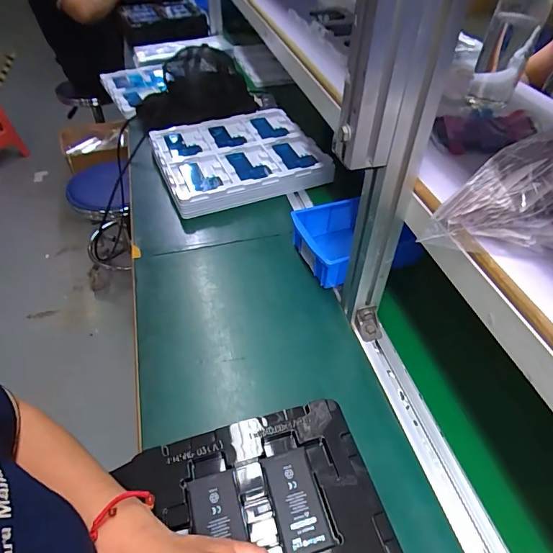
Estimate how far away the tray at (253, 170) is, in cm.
86.3
